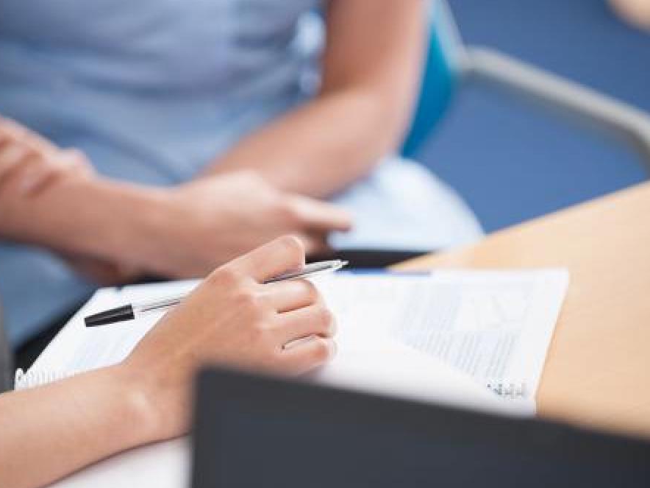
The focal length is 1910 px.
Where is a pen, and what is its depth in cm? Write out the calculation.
Pixel: (176, 299)
Edges: (83, 321), (345, 263)
Span in pixels = sqrt((345 - 83)^2 + (321 - 263)^2) = 268 px
True span: about 14.4 cm
Distance from the camera = focal length * true span / span in pixels = 1910 * 14.4 / 268 = 102.6 cm
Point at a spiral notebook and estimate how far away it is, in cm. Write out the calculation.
Pixel: (373, 326)
Edges: (16, 375), (554, 322)
Span in pixels = sqrt((554 - 16)^2 + (375 - 322)^2) = 541 px
True span: about 29.0 cm
Distance from the camera = focal length * true span / span in pixels = 1910 * 29.0 / 541 = 102.4 cm
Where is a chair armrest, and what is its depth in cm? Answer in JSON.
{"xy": [579, 107], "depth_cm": 144.2}
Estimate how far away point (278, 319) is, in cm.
95.5
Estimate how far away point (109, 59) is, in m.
1.429
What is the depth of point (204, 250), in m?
1.295
